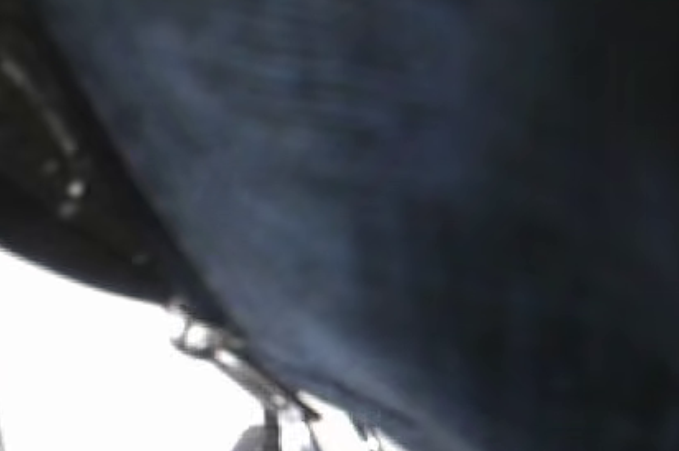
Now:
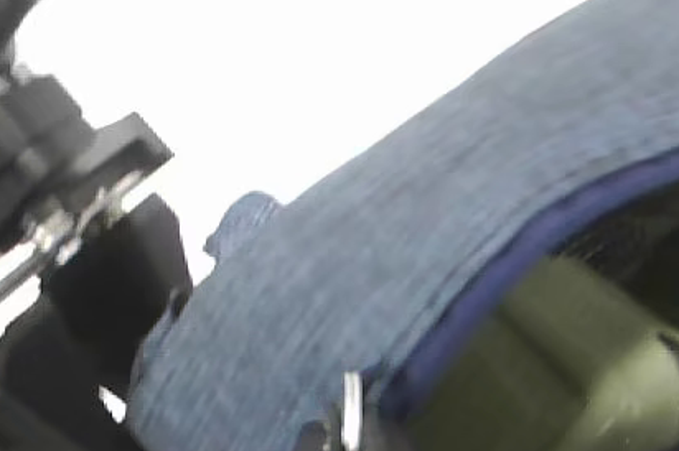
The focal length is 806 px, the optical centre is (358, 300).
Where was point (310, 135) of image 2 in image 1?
out of view
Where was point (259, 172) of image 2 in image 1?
out of view
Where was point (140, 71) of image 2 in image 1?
out of view
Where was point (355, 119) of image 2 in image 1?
out of view
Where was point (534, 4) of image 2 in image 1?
out of view
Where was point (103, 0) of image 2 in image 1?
out of view
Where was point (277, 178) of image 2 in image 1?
out of view
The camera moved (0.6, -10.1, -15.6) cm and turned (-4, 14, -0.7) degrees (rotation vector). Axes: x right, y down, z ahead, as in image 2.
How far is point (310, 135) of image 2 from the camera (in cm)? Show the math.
In image 1: out of view, so can't triangulate
Depth by eye ≈ 40.5 cm
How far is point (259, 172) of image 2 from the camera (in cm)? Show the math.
In image 1: out of view, so can't triangulate
Depth by eye ≈ 40.3 cm
